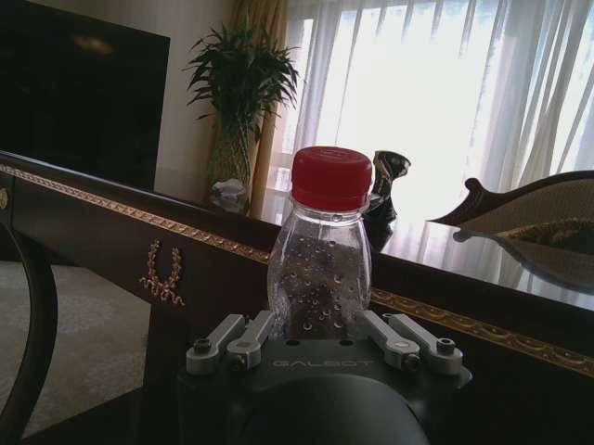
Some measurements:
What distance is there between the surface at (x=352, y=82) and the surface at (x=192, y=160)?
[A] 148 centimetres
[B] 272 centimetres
A
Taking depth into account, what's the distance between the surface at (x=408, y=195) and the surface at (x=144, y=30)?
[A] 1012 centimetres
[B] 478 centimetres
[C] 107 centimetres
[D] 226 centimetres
D
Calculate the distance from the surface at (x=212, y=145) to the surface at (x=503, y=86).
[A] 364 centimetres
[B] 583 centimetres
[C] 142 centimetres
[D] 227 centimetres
D
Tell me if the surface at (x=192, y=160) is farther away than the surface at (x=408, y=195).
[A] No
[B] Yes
B
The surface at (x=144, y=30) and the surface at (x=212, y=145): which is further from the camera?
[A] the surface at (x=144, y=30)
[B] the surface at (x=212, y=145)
B
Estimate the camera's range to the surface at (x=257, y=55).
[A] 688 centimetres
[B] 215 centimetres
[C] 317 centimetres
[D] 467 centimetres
B
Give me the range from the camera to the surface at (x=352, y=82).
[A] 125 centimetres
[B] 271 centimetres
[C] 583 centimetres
B
